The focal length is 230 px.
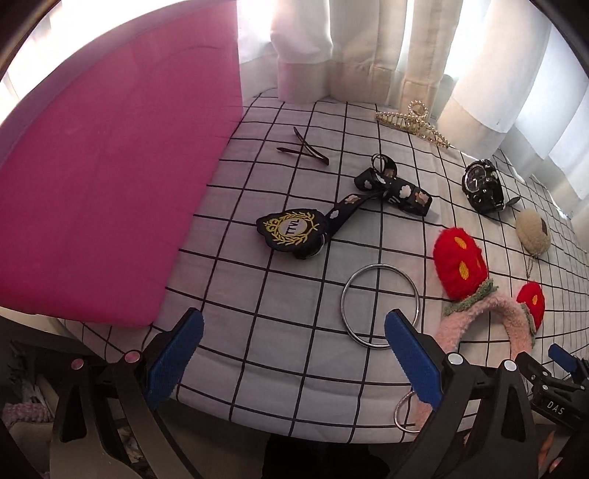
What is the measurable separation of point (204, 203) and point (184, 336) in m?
0.166

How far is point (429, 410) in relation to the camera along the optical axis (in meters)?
0.119

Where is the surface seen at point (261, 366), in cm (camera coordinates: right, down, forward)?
(-2.6, 9.3, 15.8)

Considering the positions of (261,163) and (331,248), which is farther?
(261,163)

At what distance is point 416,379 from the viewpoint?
7.0 centimetres

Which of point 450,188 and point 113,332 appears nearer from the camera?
point 113,332

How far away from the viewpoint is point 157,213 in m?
0.148

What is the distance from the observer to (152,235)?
14.7 cm

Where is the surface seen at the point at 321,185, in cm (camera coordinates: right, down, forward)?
(2.7, -6.3, 22.6)

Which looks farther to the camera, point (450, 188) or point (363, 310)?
point (450, 188)

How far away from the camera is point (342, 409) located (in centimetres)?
14.1

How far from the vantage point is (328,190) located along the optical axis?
8.79 inches

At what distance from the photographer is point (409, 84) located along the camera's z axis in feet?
0.751

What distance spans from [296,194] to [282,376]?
165mm

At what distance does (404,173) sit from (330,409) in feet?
0.826

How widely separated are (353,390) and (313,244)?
12.5 centimetres

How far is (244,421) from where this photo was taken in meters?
0.136

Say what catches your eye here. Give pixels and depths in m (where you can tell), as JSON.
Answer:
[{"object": "pink plastic tub", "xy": [110, 165], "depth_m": 0.086}, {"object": "crest badge", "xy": [294, 230], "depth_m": 0.192}, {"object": "small silver ring", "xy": [405, 412]}, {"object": "silver bangle", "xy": [379, 306]}]
